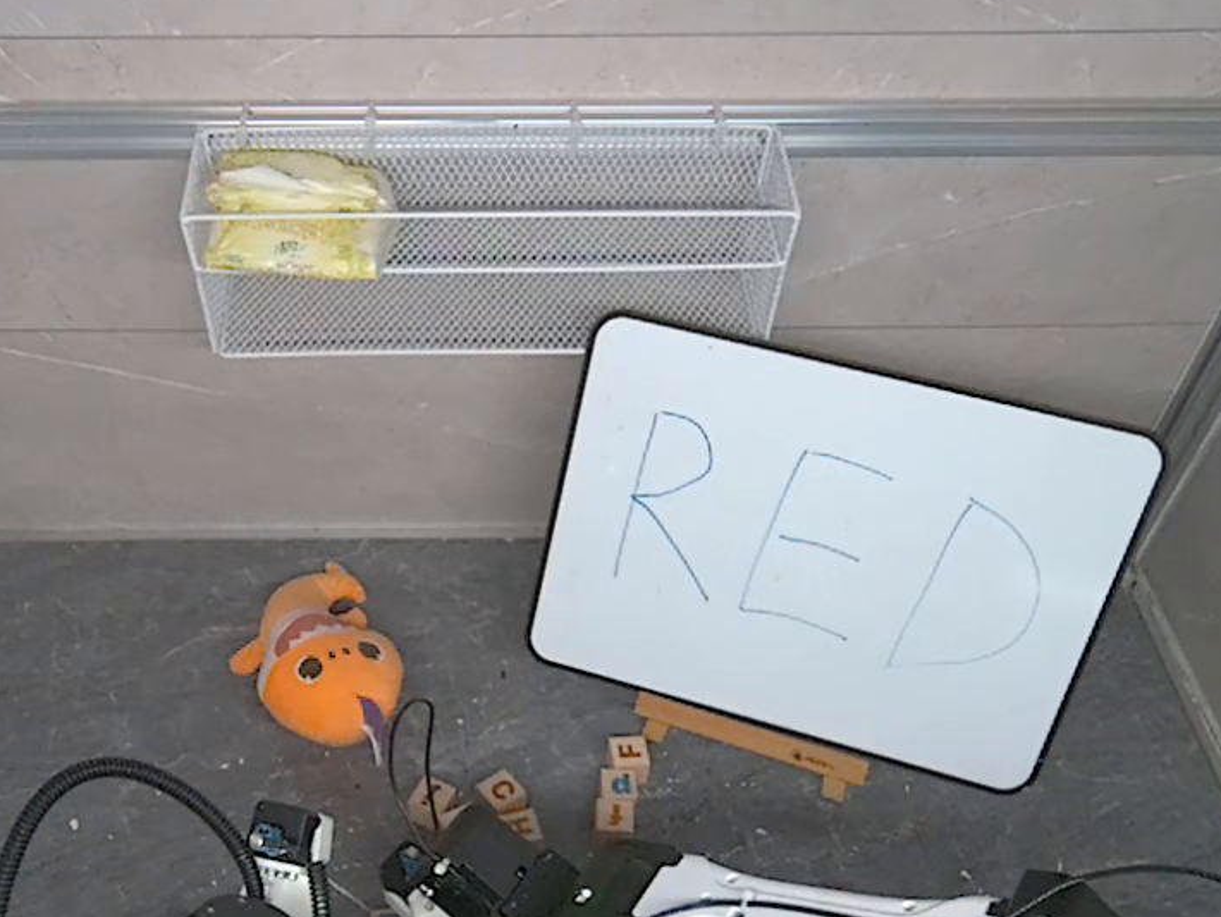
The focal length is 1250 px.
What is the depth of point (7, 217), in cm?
100.8
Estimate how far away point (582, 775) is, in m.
1.056
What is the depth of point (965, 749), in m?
0.971
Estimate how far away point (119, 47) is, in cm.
90.3
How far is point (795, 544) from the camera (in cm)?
97.1
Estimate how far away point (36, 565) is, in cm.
122.3
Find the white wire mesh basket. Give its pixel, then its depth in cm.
(370, 233), 89.4 cm
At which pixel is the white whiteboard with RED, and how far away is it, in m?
(743, 532), 0.973 m
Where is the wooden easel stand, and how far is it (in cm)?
(838, 771), 101.0 cm
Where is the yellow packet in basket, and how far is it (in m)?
(310, 217), 0.894 m
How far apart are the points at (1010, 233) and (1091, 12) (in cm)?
16.9
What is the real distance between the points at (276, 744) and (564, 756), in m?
0.246
